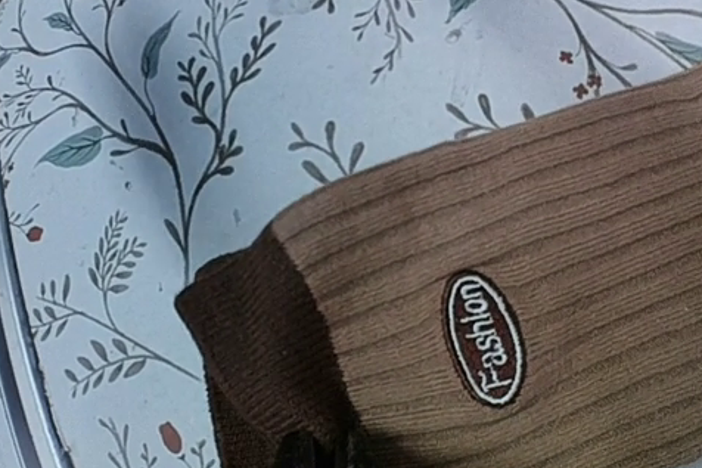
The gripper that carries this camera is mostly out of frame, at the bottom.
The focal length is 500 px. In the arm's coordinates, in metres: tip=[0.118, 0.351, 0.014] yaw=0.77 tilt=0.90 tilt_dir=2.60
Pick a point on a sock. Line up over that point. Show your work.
Sock: pixel (541, 304)
Going straight down, the gripper lands at: (326, 452)
Gap right in the image ~ 0.046 m
Gap up in the image ~ 0.025 m
Image right, in the arm's axes = (cos(yaw), sin(yaw)) = (cos(0.77), sin(0.77)) = (0.718, 0.696)
Image up, in the arm's axes = (-sin(yaw), cos(yaw)) = (-0.696, 0.718)
Move = gap right * image right + gap up * image up = 0.046 * (0.718, 0.696) + 0.025 * (-0.696, 0.718) = (0.016, 0.050) m
New position = tip + move = (0.118, 0.351) + (0.016, 0.050) = (0.134, 0.401) m
Distance to move = sqrt(0.016**2 + 0.050**2) = 0.052 m
Already lined up (within 0.02 m)? 0.052 >= 0.02, so no
